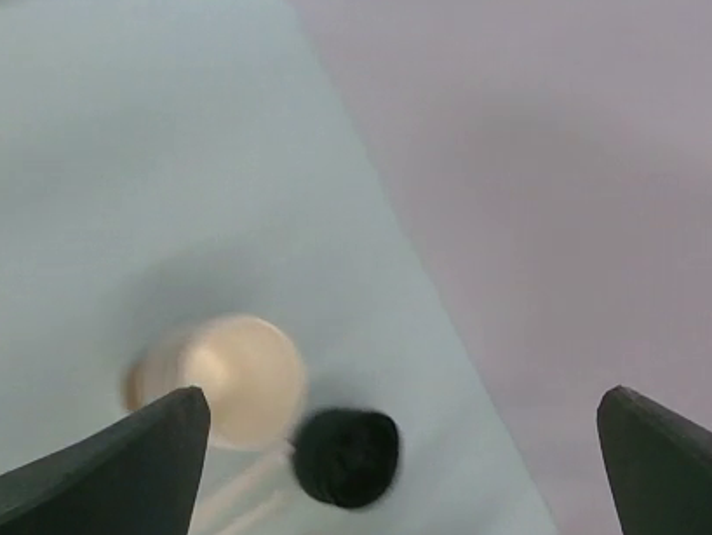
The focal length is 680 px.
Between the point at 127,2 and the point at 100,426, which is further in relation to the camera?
the point at 127,2

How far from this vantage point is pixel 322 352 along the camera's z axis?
674 mm

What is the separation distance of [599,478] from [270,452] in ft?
1.292

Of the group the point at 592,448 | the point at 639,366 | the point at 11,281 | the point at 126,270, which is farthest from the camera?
the point at 592,448

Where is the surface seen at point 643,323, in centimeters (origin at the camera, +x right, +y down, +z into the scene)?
(27.3, 5.2, 62.5)

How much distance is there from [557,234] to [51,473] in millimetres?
600

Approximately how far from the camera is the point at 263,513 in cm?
60.1

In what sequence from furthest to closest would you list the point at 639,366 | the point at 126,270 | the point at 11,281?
1. the point at 639,366
2. the point at 126,270
3. the point at 11,281

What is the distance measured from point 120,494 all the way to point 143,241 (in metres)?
0.508

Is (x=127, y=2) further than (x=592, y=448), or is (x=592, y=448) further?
(x=592, y=448)

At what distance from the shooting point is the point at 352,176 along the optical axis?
2.426ft

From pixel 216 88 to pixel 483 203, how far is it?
0.279m

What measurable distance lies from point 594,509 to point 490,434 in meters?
0.159

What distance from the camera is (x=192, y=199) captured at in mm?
624

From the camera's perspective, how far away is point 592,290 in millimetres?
645

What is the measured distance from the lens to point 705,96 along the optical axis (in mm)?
502

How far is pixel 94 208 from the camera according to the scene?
0.572 meters

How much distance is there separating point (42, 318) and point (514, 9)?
1.475 ft

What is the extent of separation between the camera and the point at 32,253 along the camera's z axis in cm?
53.7

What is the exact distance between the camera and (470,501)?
753 millimetres

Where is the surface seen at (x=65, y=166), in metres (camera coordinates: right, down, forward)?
(-0.231, -0.080, 0.565)

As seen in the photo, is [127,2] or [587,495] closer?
[127,2]

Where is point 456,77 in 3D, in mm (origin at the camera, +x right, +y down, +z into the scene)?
(95, -176, 640)
